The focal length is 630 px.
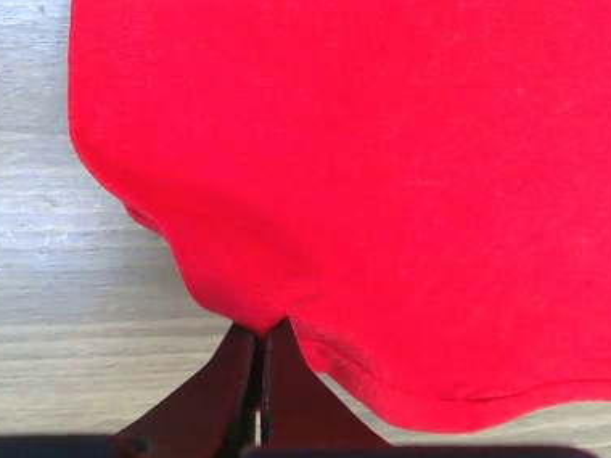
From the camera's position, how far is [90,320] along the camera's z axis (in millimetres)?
184

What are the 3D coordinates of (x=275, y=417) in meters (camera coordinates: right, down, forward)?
(-0.004, 0.026, 0.085)

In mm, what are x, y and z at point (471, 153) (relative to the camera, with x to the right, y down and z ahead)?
(46, -21, 178)

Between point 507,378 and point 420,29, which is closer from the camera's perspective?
point 420,29

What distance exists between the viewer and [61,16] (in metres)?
0.16

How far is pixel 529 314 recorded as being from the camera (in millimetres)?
196

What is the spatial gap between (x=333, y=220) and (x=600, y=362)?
0.10 m

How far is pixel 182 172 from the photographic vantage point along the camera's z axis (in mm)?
168

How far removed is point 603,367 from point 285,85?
0.14 meters

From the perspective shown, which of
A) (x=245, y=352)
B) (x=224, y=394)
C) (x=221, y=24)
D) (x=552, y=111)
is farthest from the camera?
(x=552, y=111)

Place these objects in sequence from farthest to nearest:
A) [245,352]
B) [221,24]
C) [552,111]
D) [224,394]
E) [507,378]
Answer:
1. [507,378]
2. [552,111]
3. [221,24]
4. [245,352]
5. [224,394]

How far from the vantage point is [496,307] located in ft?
0.63

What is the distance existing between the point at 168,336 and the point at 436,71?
0.11 m

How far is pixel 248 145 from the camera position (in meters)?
0.17

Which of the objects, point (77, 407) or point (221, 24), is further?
point (77, 407)

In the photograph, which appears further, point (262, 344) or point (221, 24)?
point (221, 24)

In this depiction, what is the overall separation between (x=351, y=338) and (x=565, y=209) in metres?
0.07

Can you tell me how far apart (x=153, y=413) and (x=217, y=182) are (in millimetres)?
91

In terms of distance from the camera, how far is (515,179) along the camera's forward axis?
18.2cm

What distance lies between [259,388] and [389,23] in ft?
0.34

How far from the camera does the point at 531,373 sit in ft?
0.67

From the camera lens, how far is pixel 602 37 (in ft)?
0.57

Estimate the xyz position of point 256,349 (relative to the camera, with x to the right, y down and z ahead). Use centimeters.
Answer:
(-0.9, 2.3, 12.0)
